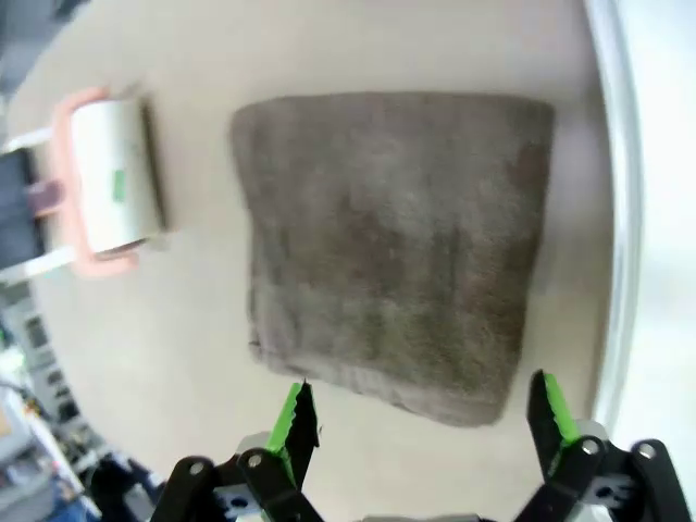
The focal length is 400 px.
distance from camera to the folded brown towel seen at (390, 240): 18.2 centimetres
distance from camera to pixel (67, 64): 30.3 centimetres
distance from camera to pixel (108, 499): 165.2 centimetres
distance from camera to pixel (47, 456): 176.1 centimetres
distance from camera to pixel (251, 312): 24.4 centimetres
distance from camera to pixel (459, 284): 17.1 centimetres
